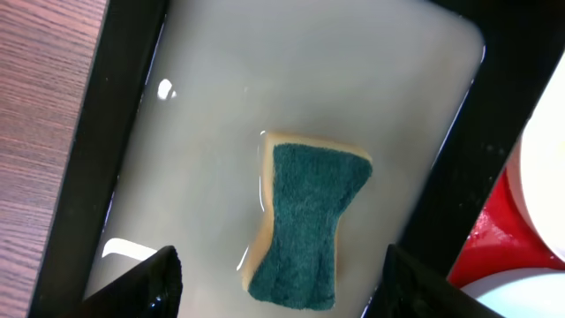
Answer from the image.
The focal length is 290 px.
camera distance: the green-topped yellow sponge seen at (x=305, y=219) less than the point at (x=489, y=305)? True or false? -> True.
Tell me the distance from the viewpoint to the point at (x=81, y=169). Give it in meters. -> Approx. 0.128 meters.
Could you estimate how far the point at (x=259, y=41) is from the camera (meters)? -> Approx. 0.152 meters.
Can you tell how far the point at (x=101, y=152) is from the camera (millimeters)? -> Approx. 138 millimeters.
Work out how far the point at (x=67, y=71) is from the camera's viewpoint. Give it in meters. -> Approx. 0.149 meters.
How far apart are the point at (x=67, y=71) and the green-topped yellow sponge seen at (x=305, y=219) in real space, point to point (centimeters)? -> Approx. 14.6 centimeters.
